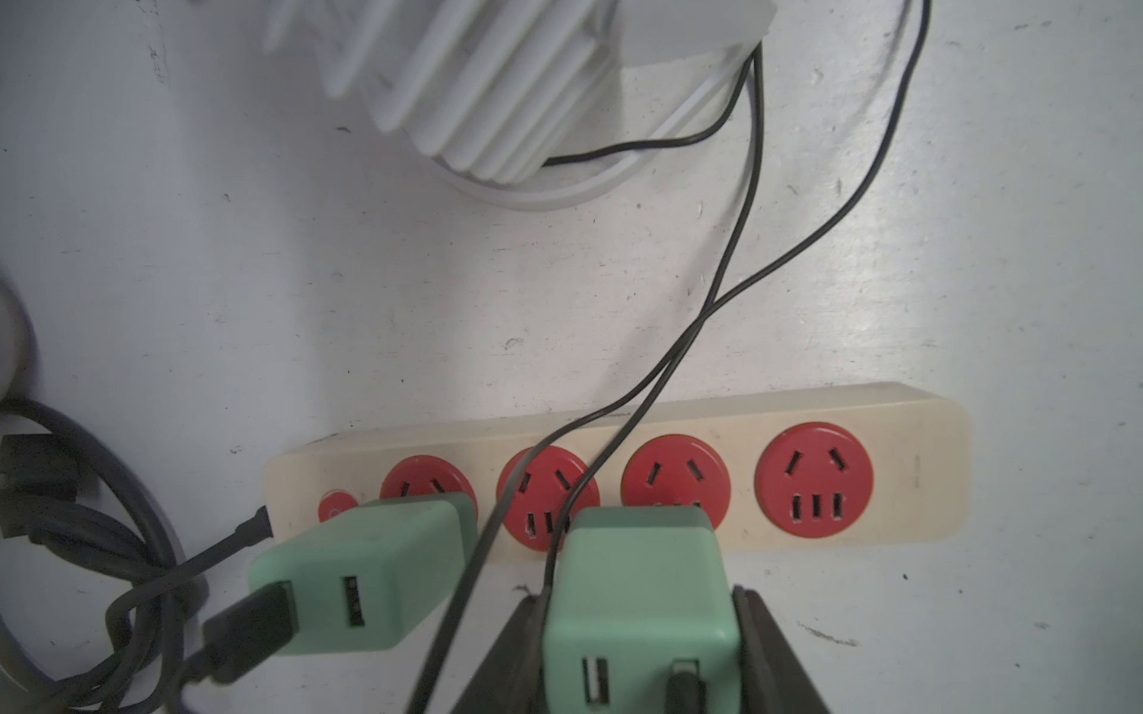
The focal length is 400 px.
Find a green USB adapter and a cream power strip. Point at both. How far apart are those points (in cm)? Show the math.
Green USB adapter: pixel (639, 593), depth: about 8.1 cm
Cream power strip: pixel (915, 470), depth: about 13.0 cm
Offset across the image: about 9.5 cm
Depth offset = 13.0 - 8.1 = 4.9 cm
Total distance = sqrt(offset across the image^2 + depth offset^2) = sqrt(9.5^2 + 4.9^2) = 10.7 cm
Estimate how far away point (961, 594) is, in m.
0.162
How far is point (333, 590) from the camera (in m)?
0.100
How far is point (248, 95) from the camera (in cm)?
15.9
